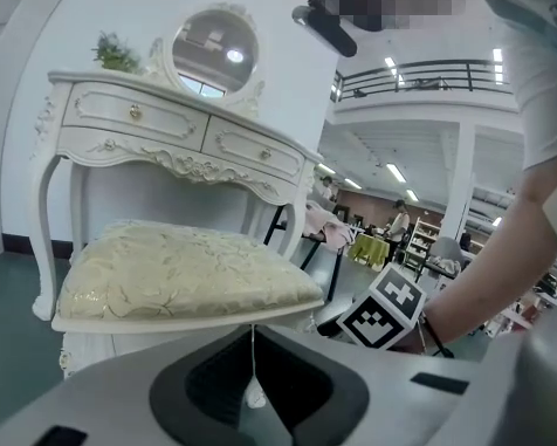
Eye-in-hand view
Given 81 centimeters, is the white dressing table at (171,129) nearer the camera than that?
Yes

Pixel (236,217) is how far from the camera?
The camera is 110.2 centimeters from pixel (236,217).

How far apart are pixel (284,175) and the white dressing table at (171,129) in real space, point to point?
It's about 40.6 centimeters.

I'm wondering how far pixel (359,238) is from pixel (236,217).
Just about 276.0 centimeters.

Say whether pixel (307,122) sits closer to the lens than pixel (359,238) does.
Yes

